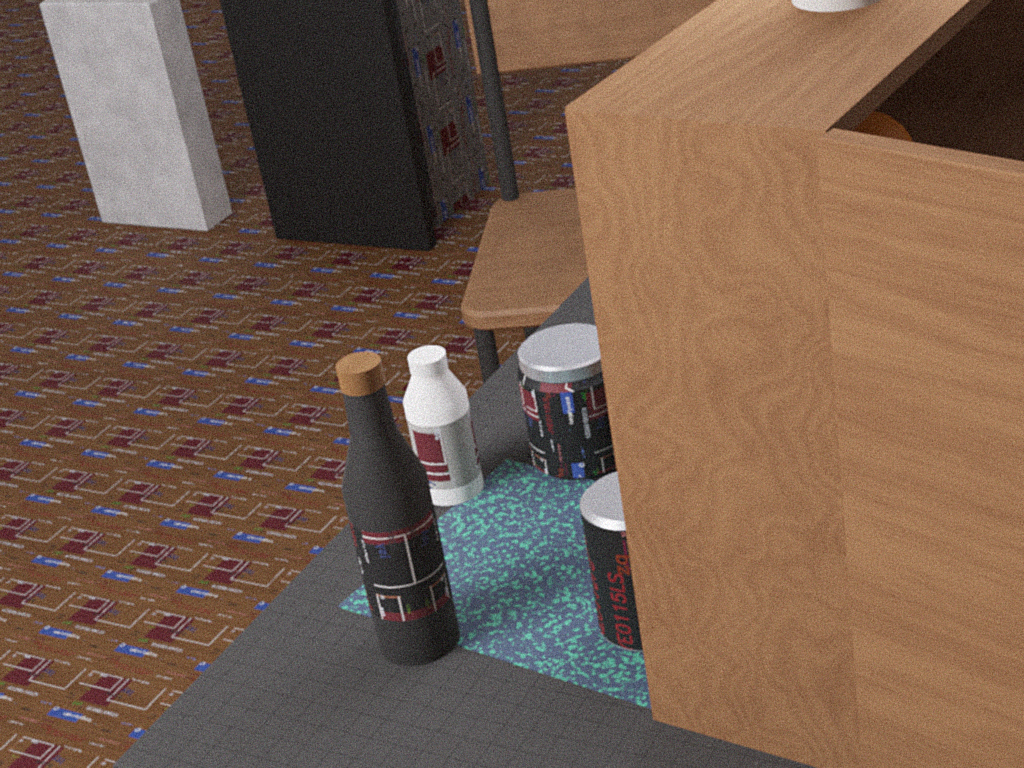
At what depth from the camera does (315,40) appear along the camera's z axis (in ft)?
11.77

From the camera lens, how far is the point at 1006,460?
2.808 feet

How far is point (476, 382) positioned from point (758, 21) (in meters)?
2.18

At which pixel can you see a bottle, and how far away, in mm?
(393,524), 1171 mm

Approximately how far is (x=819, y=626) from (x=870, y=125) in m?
0.30

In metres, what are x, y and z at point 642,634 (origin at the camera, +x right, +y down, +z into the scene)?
(0.084, 0.160, 1.106)

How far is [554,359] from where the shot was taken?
1374 mm

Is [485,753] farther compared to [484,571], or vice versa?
[484,571]

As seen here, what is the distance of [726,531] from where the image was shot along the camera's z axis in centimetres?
102.2

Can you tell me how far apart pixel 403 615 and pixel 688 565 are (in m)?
0.24

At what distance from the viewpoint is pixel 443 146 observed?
3.82 m

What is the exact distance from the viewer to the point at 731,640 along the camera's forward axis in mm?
1064

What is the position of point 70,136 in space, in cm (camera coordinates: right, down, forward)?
(-122.7, -68.8, 479.7)

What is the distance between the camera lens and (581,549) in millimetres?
1324

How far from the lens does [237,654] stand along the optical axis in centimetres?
127.4

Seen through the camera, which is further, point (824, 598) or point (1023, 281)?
point (824, 598)

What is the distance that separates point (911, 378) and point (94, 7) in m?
3.28

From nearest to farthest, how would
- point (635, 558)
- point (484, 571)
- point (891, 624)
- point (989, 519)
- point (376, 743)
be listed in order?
point (989, 519), point (891, 624), point (635, 558), point (376, 743), point (484, 571)
